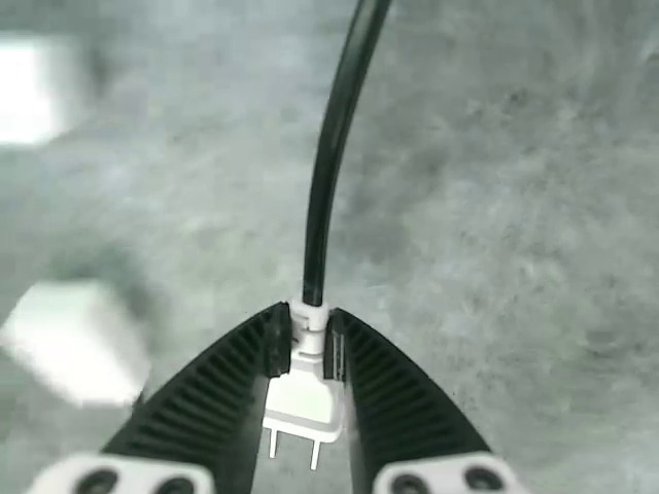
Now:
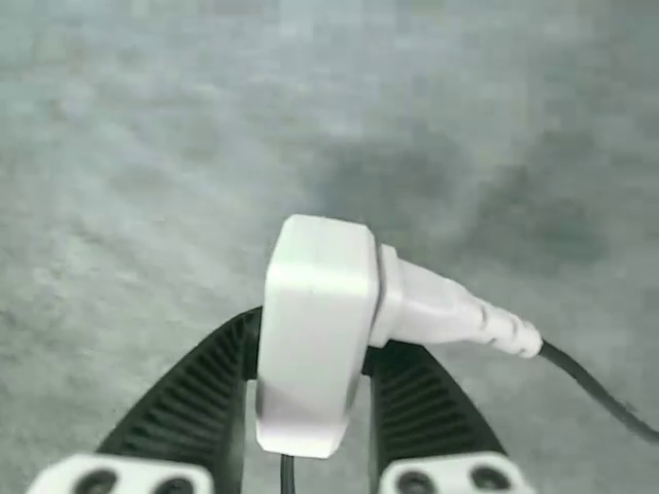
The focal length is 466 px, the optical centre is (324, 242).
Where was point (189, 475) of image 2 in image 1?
on the gripper
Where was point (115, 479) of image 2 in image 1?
on the gripper
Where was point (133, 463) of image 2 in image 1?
on the gripper
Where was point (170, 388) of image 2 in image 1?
on the gripper
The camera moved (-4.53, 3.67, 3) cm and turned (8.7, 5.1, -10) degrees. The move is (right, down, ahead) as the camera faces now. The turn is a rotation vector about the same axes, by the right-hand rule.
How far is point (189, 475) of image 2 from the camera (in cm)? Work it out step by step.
Same point in image 1: it moves with the camera, so can't triangulate
Estimated depth ≈ 7.2 cm
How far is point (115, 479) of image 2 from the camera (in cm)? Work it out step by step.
Same point in image 1: it moves with the camera, so can't triangulate
Estimated depth ≈ 7.0 cm
